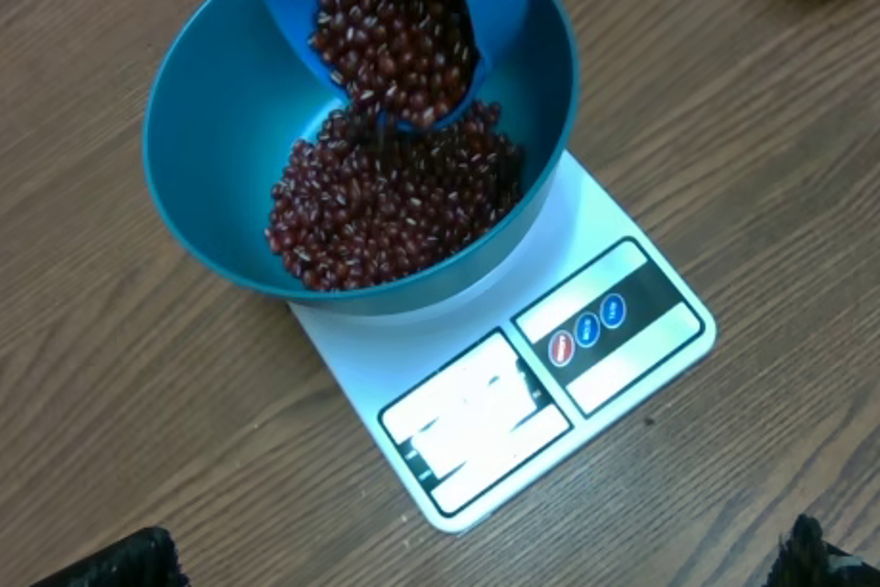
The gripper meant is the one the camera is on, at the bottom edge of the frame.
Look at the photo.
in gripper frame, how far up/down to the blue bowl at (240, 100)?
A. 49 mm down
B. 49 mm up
B
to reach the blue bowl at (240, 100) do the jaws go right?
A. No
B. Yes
A
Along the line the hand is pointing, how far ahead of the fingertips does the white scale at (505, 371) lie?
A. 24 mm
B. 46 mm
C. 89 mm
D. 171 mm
D
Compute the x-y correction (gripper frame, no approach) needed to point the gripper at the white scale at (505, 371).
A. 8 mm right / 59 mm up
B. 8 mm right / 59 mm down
B
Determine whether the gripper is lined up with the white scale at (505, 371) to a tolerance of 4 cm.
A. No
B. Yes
A
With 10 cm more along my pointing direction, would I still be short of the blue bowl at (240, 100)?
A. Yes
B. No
A
